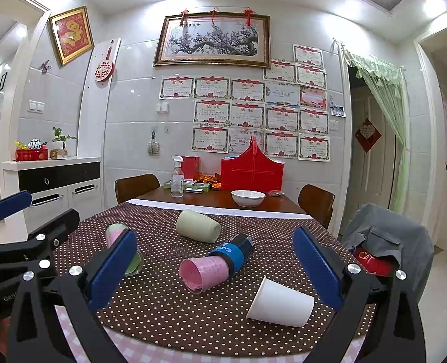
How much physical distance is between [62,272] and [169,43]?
177.1 centimetres

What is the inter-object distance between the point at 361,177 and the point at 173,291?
8.385 ft

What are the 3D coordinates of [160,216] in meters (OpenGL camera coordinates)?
(-0.234, -0.131, -0.684)

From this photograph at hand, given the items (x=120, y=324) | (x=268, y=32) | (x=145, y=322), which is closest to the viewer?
(x=120, y=324)

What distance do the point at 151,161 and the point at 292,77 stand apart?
134.0 centimetres

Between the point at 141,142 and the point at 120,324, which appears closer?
the point at 120,324

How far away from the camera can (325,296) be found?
0.070 meters

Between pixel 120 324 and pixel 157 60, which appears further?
pixel 157 60

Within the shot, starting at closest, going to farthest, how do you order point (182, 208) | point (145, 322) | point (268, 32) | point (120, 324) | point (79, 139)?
point (120, 324) → point (145, 322) → point (182, 208) → point (268, 32) → point (79, 139)

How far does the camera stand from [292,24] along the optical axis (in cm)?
126.6

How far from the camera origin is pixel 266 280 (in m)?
0.261

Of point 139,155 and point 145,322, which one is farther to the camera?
point 139,155

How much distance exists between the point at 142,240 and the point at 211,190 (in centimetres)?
78.6

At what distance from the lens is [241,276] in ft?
1.228

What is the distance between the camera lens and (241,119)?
1.425m

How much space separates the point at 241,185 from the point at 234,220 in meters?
0.598

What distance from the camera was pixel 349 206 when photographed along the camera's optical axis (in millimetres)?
2245

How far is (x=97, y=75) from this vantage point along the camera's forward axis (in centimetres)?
133.6

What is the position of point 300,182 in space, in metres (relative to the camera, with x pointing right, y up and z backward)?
(0.610, -0.011, -1.466)

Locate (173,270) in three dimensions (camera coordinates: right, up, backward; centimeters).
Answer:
(-10.3, -19.0, -37.3)

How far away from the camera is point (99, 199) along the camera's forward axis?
150.0 centimetres

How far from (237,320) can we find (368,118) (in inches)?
102.37

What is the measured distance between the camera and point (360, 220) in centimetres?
70.6
